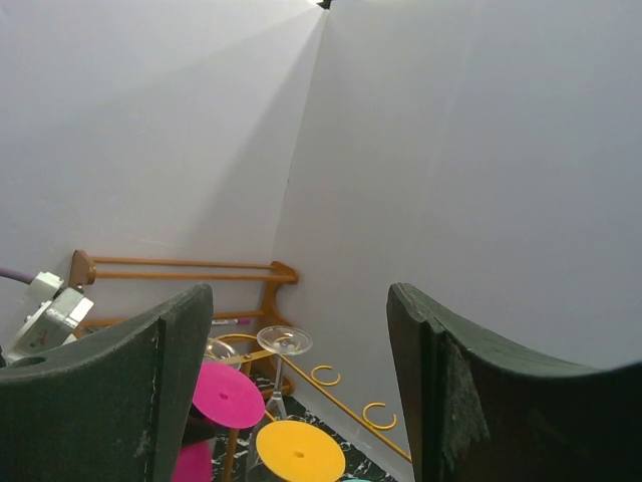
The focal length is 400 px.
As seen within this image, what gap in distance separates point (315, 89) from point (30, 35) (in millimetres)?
586

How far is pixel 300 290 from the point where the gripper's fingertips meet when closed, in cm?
87.3

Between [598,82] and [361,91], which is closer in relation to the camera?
[598,82]

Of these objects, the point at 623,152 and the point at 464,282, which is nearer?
the point at 623,152

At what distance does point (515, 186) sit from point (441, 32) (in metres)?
0.353

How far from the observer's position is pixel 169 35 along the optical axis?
2.450ft

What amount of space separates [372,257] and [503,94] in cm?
40.9

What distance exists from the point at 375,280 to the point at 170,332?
0.789 meters

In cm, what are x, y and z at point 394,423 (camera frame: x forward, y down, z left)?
(76.1, 34.5, -14.1)

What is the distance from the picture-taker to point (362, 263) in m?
0.898

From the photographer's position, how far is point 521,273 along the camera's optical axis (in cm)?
68.9

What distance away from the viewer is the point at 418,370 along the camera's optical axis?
11.2 centimetres

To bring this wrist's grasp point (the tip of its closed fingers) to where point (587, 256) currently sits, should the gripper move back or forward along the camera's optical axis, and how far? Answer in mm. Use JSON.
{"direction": "forward", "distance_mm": 476}

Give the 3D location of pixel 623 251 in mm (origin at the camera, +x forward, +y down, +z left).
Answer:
(595, 10, -460)

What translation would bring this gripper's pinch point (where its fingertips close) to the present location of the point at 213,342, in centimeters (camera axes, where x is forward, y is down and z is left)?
(29.6, 9.4, 11.5)

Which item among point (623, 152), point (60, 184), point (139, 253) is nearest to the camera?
point (623, 152)

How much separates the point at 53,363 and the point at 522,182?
751 mm

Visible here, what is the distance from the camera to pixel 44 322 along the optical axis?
0.884 ft

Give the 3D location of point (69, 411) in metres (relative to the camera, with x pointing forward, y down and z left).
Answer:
(0.063, 0.027, 0.041)

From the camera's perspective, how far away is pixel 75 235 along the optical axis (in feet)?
2.392

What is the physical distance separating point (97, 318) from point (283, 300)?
0.436 meters

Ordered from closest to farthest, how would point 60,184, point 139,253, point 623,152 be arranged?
point 623,152 → point 60,184 → point 139,253

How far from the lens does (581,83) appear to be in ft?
2.090

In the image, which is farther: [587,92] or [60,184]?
[60,184]

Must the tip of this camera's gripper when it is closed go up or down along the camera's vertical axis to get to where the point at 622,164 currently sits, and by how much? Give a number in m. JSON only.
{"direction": "up", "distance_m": 0.140}

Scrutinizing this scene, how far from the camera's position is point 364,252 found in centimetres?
89.7

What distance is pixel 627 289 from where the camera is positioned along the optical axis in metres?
0.590
